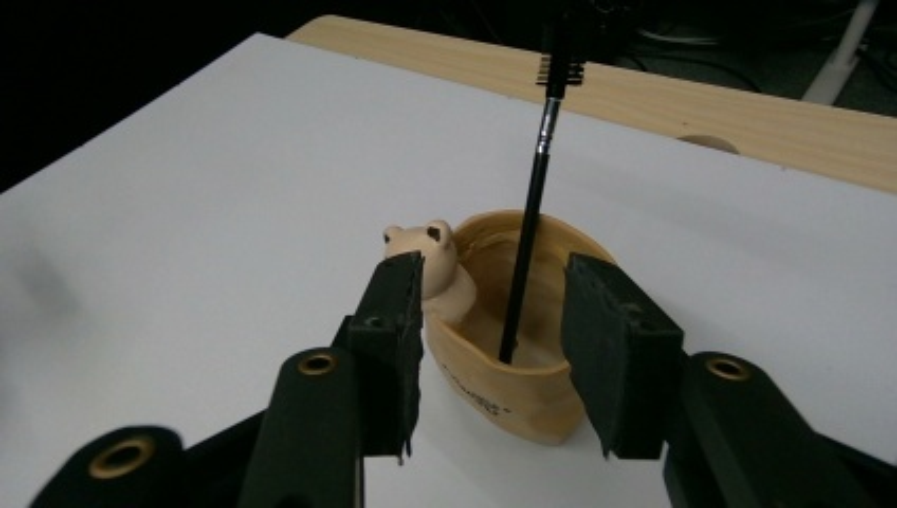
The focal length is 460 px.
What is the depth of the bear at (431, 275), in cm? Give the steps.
Physical span ~ 3.8 cm
Endpoints: (411, 228), (453, 323)
Apparent span = sqrt((453 - 411)**2 + (323 - 228)**2) = 104 px
Depth = focal length * physical span / apparent span = 460 * 3.8 / 104 = 16.8 cm
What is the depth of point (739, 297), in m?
0.224
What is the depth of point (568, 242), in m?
0.182
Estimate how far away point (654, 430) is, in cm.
7.4
